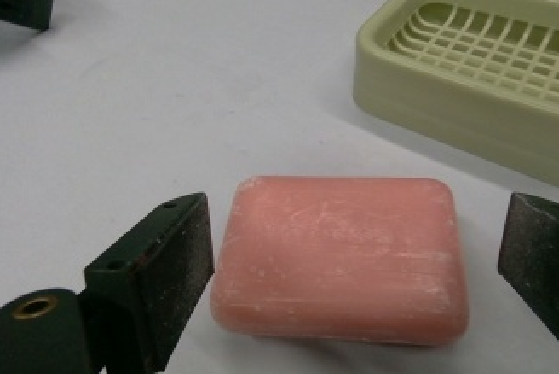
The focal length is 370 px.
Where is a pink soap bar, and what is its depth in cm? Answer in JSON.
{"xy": [341, 263], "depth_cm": 11.1}
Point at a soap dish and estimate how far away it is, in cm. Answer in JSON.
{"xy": [522, 75], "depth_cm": 17.0}
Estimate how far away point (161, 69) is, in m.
0.22
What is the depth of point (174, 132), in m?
0.19
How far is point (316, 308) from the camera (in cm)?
10.5
